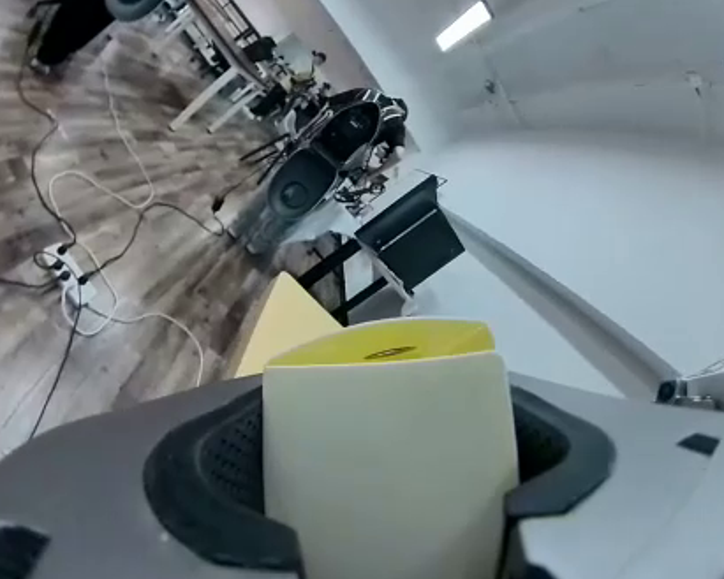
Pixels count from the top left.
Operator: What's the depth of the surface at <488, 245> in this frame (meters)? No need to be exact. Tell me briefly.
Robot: In this image, the depth of the surface at <488, 245> is roughly 2.0 m.
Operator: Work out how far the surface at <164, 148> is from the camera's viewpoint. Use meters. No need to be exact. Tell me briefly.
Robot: Relative to the camera, the surface at <164, 148> sits at a depth of 1.4 m.
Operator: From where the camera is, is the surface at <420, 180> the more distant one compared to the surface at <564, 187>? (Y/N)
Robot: Y
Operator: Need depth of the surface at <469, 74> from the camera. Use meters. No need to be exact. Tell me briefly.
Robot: Measured from the camera, the surface at <469, 74> is 3.0 m away.
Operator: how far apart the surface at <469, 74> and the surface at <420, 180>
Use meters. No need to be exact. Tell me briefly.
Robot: Taking depth into account, the surface at <469, 74> and the surface at <420, 180> are 2.0 m apart.
